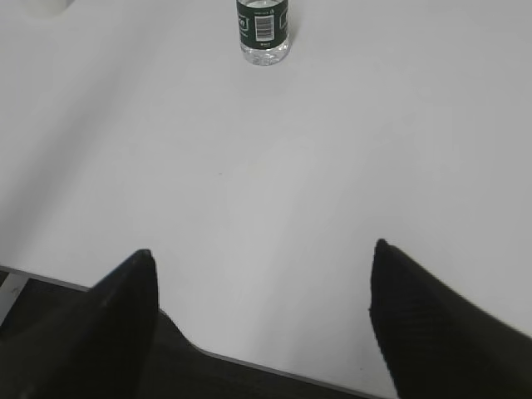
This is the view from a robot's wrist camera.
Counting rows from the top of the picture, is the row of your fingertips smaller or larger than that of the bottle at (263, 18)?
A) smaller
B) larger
B
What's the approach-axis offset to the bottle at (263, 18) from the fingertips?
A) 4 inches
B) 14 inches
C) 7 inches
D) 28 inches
B
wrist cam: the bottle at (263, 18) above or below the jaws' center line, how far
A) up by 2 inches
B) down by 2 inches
A
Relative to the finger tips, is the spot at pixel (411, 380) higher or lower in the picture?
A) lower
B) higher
A
